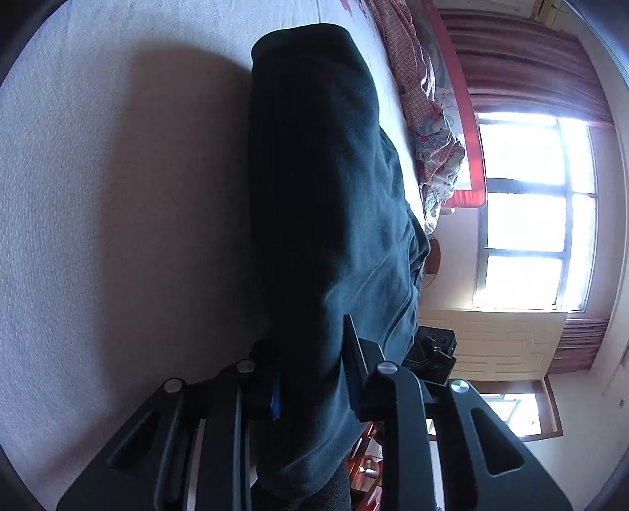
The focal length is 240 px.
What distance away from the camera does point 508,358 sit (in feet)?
5.299

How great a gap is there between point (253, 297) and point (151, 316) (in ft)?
0.177

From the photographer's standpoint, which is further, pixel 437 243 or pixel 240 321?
pixel 437 243

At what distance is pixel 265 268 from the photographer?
95mm

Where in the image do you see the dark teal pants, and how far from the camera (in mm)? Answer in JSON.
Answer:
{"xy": [326, 188], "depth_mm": 86}

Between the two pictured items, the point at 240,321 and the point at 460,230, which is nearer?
the point at 240,321

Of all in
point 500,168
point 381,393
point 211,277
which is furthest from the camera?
point 500,168

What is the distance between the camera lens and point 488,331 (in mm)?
1689

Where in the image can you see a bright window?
[535,212]

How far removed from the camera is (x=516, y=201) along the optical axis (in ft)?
4.938

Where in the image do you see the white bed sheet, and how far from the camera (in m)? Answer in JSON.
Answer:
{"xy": [118, 197], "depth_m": 0.055}

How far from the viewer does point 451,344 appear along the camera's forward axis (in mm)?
349

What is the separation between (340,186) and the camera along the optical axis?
0.088 meters

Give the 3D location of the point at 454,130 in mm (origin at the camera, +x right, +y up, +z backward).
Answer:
(825, 790, -1092)

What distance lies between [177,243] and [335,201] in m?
0.060

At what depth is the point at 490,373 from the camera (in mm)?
1727

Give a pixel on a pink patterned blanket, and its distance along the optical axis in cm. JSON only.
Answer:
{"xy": [425, 118], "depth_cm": 62.5}

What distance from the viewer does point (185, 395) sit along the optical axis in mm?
62

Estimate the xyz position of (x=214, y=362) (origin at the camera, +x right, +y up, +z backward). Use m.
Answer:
(-0.043, -0.043, -0.093)

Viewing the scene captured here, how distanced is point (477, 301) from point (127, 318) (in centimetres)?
242.5

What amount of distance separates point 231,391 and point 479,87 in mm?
2300
